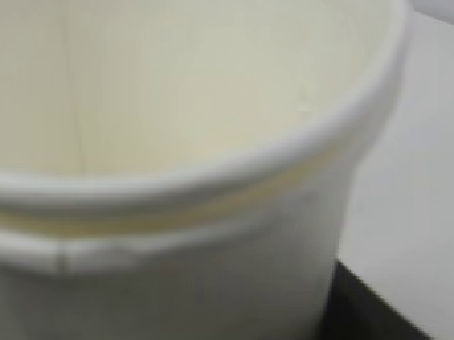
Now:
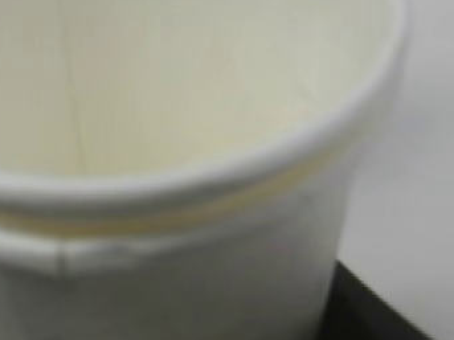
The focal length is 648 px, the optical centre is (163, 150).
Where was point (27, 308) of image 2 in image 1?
on the gripper
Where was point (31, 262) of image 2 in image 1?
on the gripper
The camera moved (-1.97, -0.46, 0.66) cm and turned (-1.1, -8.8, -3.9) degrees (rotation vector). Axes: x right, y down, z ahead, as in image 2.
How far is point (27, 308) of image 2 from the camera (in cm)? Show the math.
Match in image 1: it moves with the camera, so can't triangulate
Depth by eye ≈ 6.5 cm
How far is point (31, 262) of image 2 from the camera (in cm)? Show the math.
Match in image 1: it moves with the camera, so can't triangulate
Depth by eye ≈ 5.9 cm
